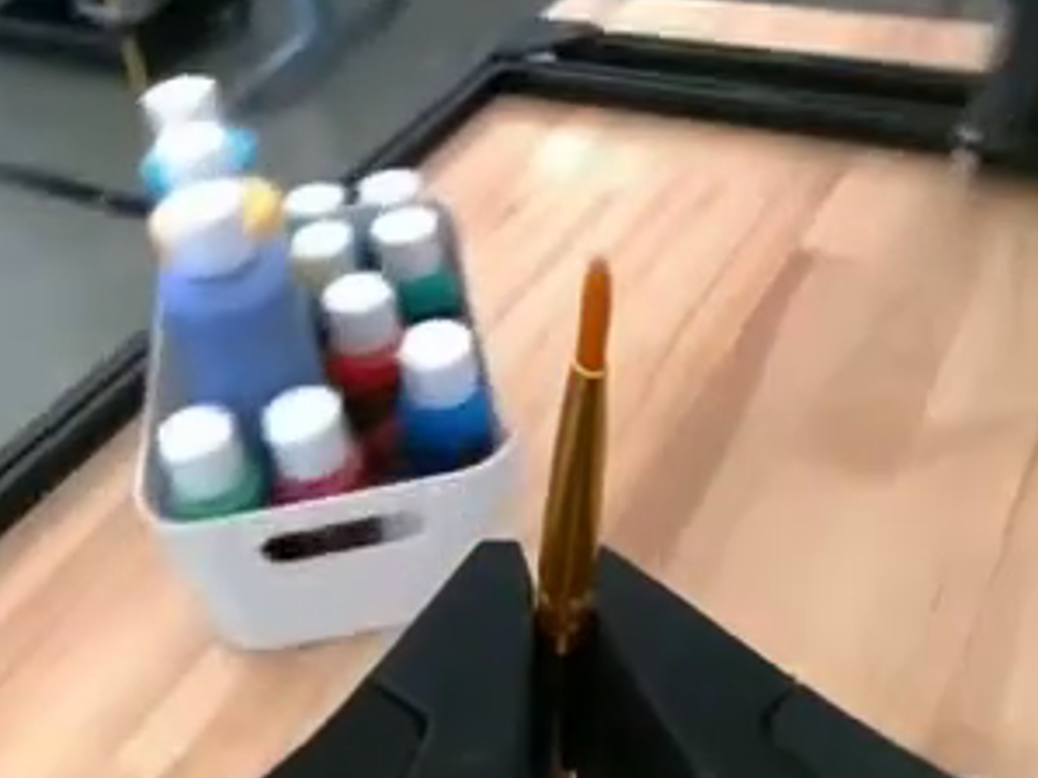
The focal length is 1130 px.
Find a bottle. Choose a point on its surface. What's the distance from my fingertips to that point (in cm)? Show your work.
Where the fingertips would meet: pixel (551, 606), depth ~ 11.0 cm
Bottle: pixel (234, 300), depth ~ 37.9 cm
Forward = object depth - fingertip depth = 37.9 - 11.0 = 26.9 cm
Right of the fingertips ~ -8.2 cm
Down from the fingertips ~ -5.6 cm
Total distance = sqrt(forward**2 + right**2 + down**2) = sqrt(26.9**2 + (-8.2)**2 + (-5.6)**2) = 28.7 cm
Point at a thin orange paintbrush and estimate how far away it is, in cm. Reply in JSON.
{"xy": [564, 623], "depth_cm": 9.4}
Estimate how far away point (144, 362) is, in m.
0.576
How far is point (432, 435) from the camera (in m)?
0.414
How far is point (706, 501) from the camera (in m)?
0.469
